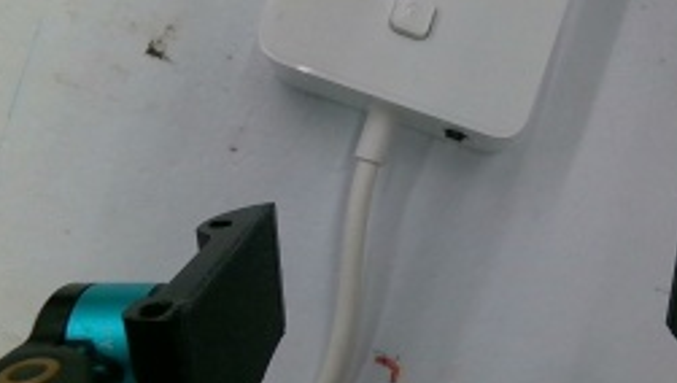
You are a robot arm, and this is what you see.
- point 308,260 distance to camera: 20.7 centimetres
- farther of point 440,14 and point 71,138: Point 71,138
- estimated depth of point 403,9: 17.8 centimetres
- distance point 71,138 to point 308,260: 9.2 centimetres
- estimated depth of point 645,238: 19.5 centimetres
